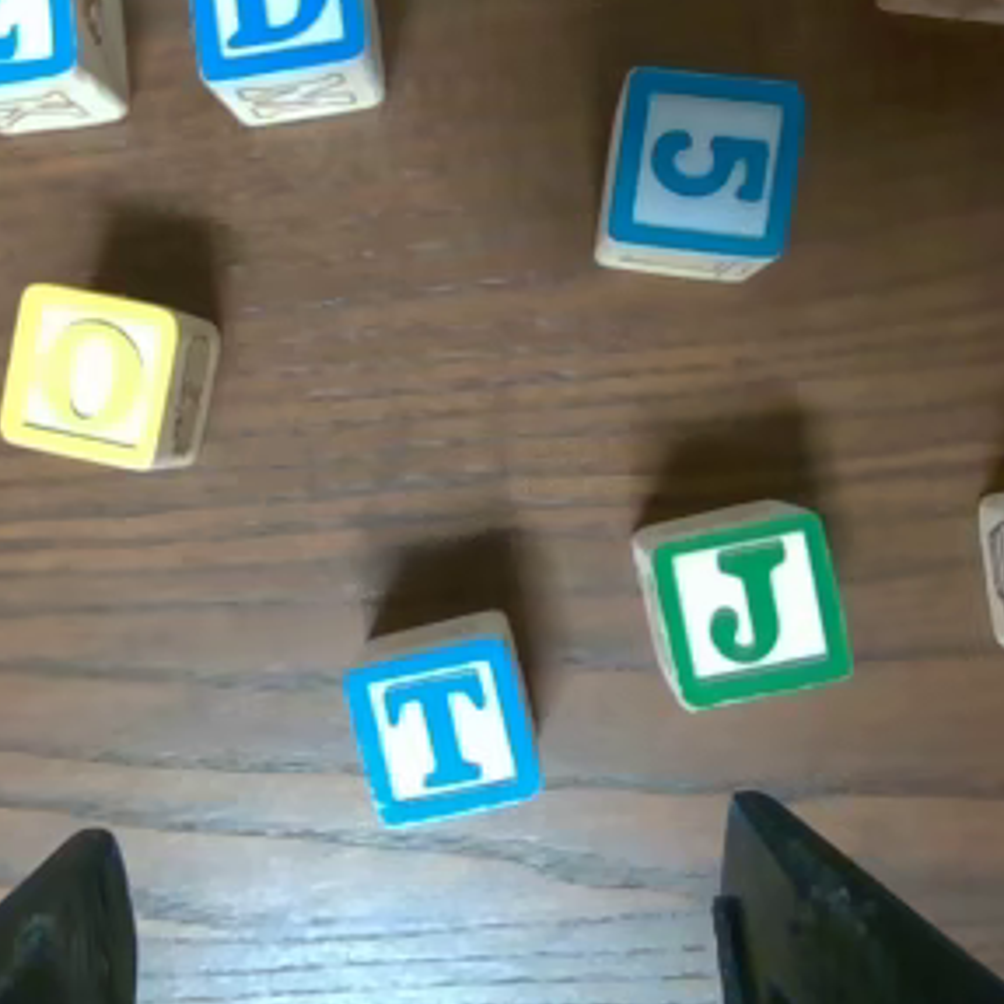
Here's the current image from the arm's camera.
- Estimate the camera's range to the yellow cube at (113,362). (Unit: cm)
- 20.6 centimetres.
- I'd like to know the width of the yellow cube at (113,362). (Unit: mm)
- 37 millimetres.
